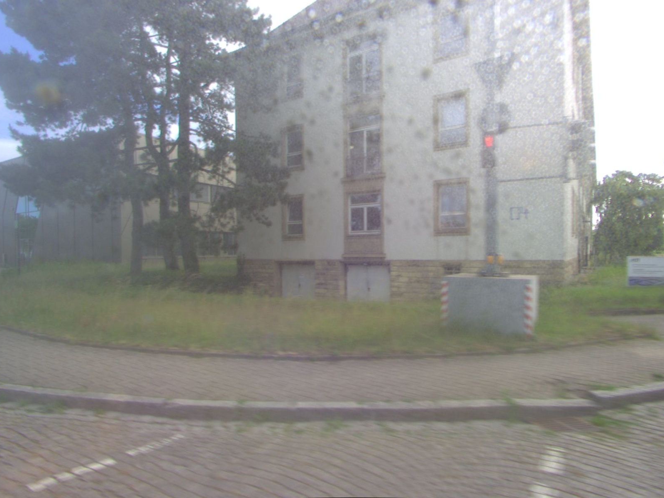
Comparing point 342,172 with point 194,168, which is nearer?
point 194,168

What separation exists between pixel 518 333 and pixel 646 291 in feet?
24.3

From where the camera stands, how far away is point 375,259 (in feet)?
61.2

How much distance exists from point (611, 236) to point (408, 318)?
30398 millimetres

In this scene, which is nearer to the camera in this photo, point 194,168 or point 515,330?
point 515,330

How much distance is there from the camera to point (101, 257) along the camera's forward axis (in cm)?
3197

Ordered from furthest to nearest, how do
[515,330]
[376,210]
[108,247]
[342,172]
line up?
[108,247], [376,210], [342,172], [515,330]

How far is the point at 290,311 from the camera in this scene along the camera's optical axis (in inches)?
320

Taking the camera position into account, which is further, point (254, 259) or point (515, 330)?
point (254, 259)

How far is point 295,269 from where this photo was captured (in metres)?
21.8

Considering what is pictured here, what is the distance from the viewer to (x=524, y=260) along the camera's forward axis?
15.1 meters

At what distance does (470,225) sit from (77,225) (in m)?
31.9

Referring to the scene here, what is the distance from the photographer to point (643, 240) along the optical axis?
28.1 m

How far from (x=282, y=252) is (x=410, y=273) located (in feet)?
24.2

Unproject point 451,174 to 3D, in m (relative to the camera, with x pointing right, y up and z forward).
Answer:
(4.97, 2.95, 16.66)

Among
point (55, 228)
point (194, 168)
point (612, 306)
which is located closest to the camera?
point (612, 306)

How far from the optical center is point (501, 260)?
274 inches

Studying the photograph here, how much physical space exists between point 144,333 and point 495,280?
19.0 ft

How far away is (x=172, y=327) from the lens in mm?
6874

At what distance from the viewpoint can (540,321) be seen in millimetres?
6600

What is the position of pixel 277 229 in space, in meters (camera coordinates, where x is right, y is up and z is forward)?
(-2.87, 0.99, 22.01)

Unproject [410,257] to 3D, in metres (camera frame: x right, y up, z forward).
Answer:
(3.46, -0.37, 17.69)

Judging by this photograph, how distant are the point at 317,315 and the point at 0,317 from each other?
657cm
